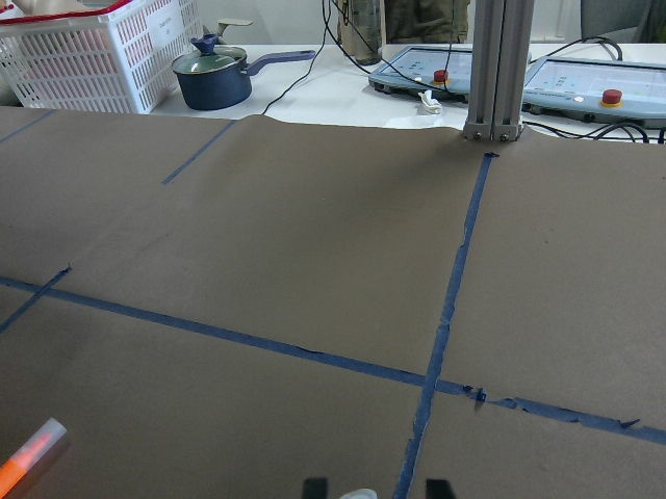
Of the surface at [619, 193] and the surface at [467, 361], the one farther from the camera is the surface at [619, 193].
Relative to the camera, the surface at [73, 329] sits at a depth of 44.7 centimeters.
The distance between the lens and the surface at [454, 274] is 44.6 centimeters.
The surface at [73, 329] lies at a distance from the surface at [55, 349] of about 2.4 centimeters.
The depth of the surface at [138, 294] is 47.4 centimeters.
Measured from the camera, the surface at [170, 482] is 32.2 centimeters away.
By my estimate, the surface at [55, 349] is 42.9 centimeters from the camera.
